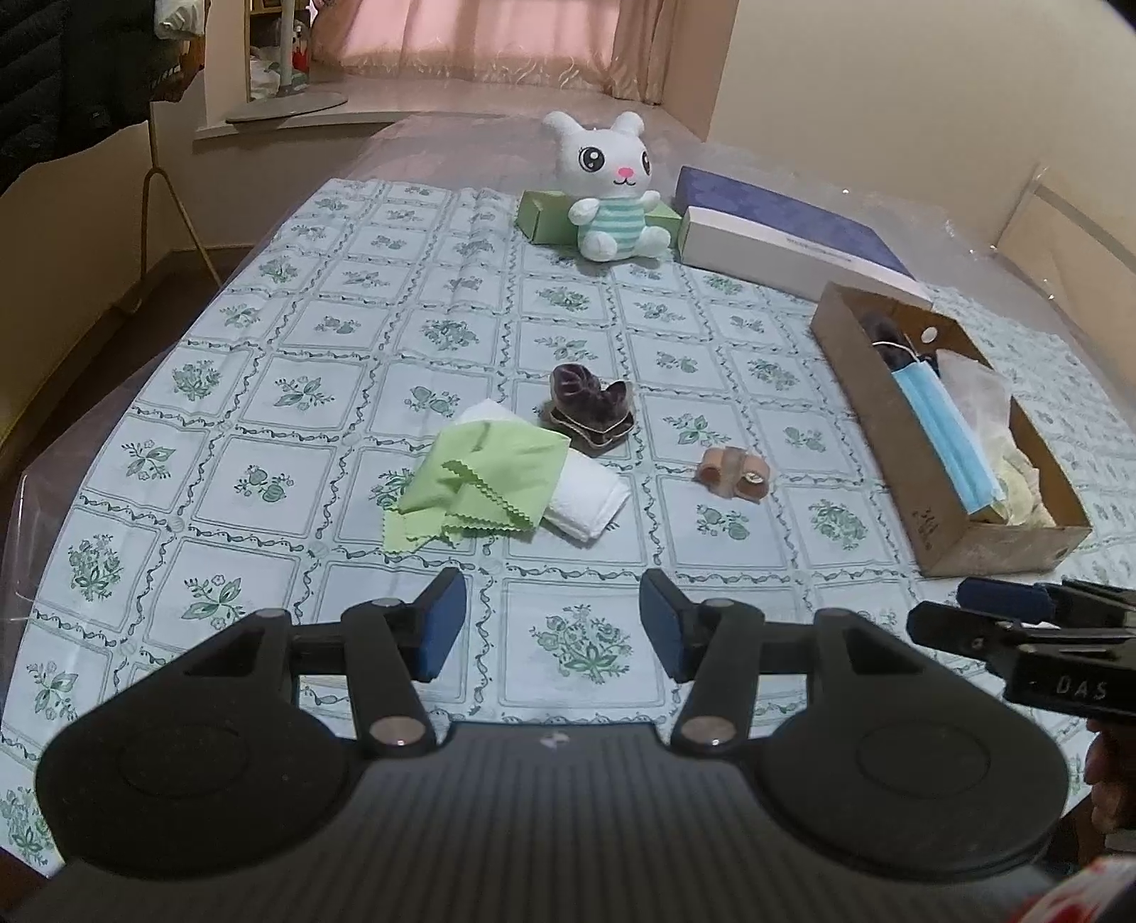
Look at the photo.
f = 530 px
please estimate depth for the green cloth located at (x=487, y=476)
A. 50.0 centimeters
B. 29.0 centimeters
B.
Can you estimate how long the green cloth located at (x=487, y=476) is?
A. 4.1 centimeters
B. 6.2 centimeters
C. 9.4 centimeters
C.
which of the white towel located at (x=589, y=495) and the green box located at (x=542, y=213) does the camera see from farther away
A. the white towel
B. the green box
B.
